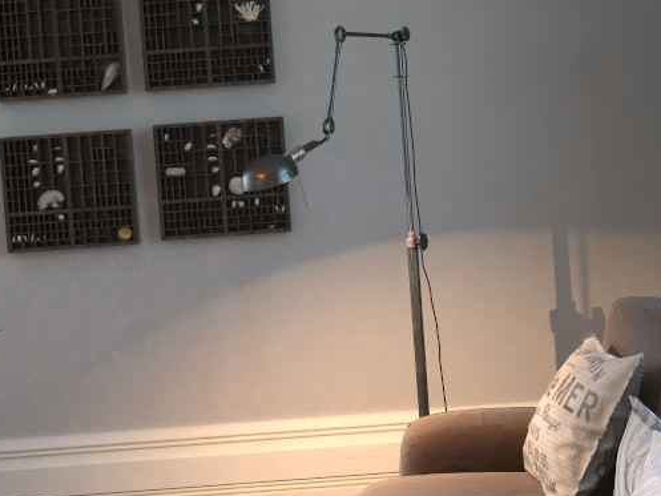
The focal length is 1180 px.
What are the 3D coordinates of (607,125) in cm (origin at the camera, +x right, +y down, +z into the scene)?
(101, -45, 429)

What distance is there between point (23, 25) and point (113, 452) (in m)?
1.57

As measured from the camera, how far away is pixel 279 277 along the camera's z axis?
4288mm

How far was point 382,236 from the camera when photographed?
14.1 feet

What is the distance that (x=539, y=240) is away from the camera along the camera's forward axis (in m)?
4.30

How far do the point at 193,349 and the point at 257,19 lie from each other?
1.22 m

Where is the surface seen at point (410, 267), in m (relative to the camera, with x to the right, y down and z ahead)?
(0.24, 0.06, 3.50)

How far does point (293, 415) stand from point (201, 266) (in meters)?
0.63

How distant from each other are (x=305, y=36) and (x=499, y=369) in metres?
1.40

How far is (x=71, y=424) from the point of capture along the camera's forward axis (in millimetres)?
4297

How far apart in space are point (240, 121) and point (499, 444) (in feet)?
5.47

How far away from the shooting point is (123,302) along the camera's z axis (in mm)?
4282

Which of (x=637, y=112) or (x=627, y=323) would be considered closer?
(x=627, y=323)

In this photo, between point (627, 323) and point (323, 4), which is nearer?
point (627, 323)

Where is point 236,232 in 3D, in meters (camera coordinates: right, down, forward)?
(-0.34, -0.06, 4.22)

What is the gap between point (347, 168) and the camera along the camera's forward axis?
4.27m

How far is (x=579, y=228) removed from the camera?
169 inches

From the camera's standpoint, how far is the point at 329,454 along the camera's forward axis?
168 inches

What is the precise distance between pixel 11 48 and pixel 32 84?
0.54 feet

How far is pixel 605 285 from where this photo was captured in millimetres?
4309
